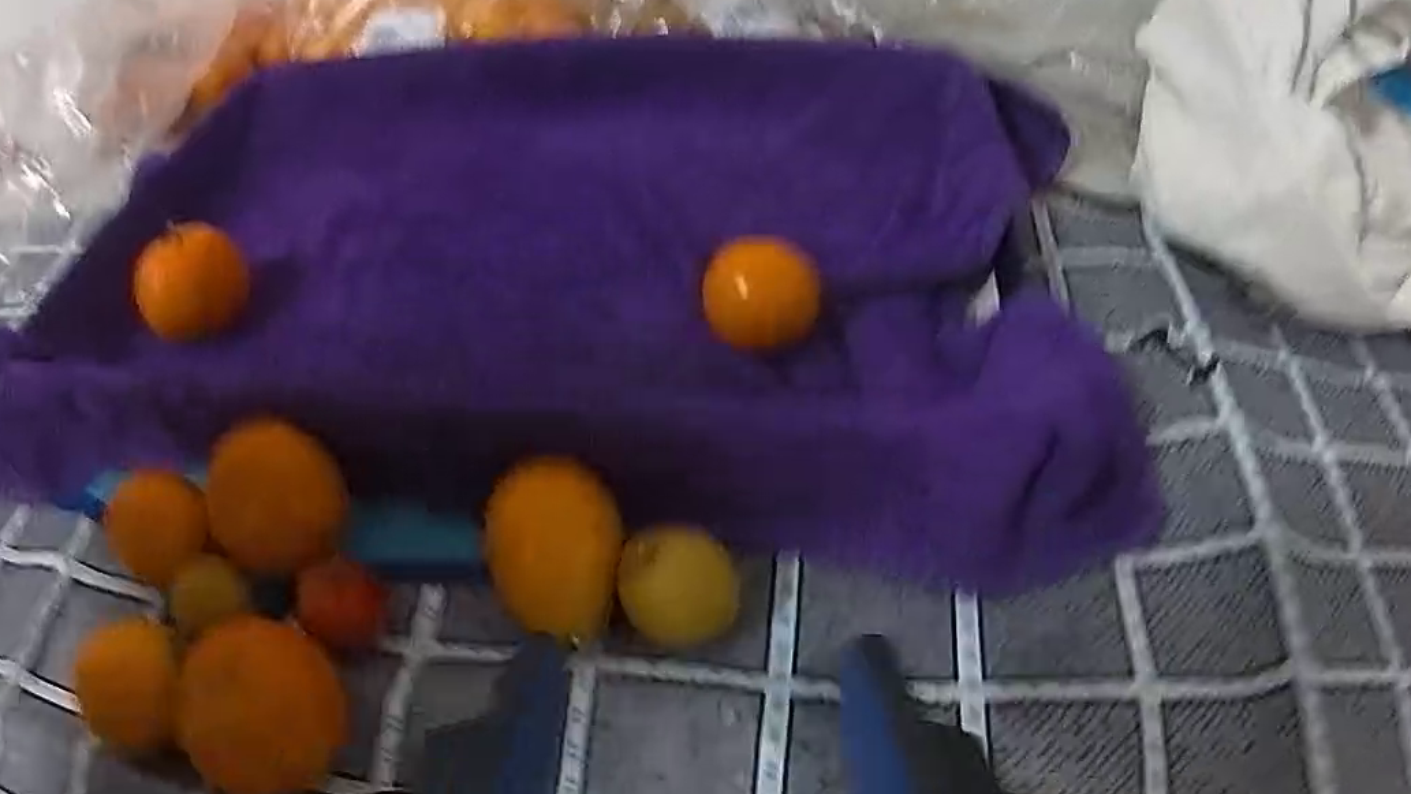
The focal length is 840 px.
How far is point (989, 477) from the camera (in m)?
0.177
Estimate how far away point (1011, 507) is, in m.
0.179
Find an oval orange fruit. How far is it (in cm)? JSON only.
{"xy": [758, 293], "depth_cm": 22.3}
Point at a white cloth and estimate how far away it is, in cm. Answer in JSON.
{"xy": [1275, 163], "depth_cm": 22.0}
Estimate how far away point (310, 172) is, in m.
0.323
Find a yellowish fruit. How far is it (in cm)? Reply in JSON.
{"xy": [675, 570], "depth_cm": 17.8}
